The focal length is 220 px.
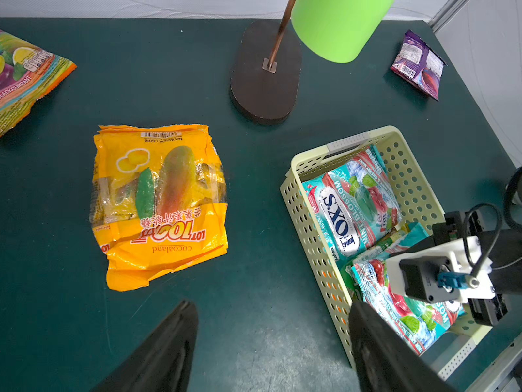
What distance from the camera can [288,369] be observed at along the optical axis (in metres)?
0.287

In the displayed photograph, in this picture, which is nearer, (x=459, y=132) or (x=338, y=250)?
(x=338, y=250)

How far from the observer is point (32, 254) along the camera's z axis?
26.2 cm

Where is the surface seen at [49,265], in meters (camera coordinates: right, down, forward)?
(-0.236, 0.072, 0.263)

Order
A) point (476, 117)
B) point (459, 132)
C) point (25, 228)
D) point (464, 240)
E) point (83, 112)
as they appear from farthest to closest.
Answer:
point (476, 117) → point (459, 132) → point (83, 112) → point (25, 228) → point (464, 240)

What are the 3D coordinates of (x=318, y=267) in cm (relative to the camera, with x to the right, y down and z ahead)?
(8.0, 9.2, 30.2)

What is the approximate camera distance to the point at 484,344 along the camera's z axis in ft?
1.188

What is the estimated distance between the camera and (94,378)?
245 mm

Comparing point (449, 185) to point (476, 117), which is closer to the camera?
point (449, 185)

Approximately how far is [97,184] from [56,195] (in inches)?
3.20

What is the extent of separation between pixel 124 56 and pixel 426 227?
0.542 meters

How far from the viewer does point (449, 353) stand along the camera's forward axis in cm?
26.4

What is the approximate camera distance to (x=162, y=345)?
0.242 feet

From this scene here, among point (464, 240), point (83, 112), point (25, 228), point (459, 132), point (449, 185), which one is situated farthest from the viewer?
point (459, 132)

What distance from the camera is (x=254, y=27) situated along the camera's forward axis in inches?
16.07

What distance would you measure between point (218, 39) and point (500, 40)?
69.9cm

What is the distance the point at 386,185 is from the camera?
0.336m

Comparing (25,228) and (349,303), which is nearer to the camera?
(349,303)

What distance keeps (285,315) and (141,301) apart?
18.1 cm

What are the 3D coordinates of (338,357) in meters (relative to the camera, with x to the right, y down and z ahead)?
(0.108, 0.209, 0.304)

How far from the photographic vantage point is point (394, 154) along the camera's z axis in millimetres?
349

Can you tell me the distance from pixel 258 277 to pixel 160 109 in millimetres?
276

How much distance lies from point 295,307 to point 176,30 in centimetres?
46.8
